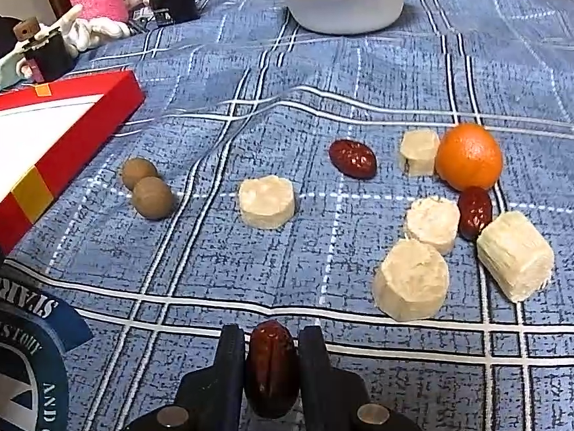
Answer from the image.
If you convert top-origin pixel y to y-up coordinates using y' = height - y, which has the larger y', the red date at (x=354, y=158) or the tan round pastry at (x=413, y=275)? the red date
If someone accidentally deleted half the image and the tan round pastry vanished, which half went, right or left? right
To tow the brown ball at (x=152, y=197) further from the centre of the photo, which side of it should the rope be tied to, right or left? left
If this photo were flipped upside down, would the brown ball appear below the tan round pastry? yes
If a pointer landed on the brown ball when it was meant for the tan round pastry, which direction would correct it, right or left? right
